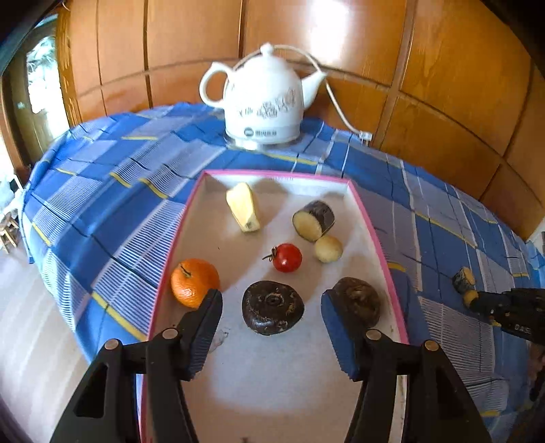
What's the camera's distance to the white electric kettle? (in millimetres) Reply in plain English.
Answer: Its depth is about 291 mm.
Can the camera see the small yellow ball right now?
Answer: yes
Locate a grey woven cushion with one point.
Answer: I can't see the grey woven cushion here.
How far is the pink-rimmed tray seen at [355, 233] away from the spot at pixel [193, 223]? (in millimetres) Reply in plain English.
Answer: Close to 177 mm.
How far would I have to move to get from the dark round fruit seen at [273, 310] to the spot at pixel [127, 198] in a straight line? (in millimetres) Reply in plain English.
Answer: The distance is about 228 mm.
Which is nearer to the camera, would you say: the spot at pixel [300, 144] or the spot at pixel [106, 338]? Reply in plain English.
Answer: Going with the spot at pixel [106, 338].
